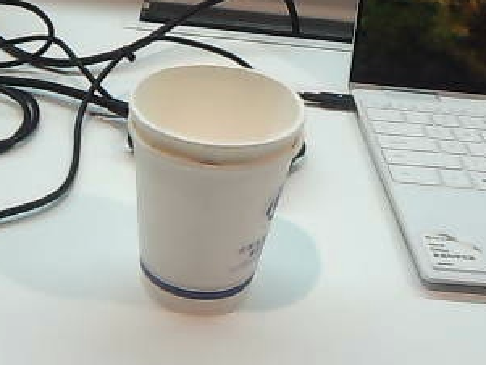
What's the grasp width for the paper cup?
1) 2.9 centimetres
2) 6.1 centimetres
2)
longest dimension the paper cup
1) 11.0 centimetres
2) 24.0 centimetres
1)
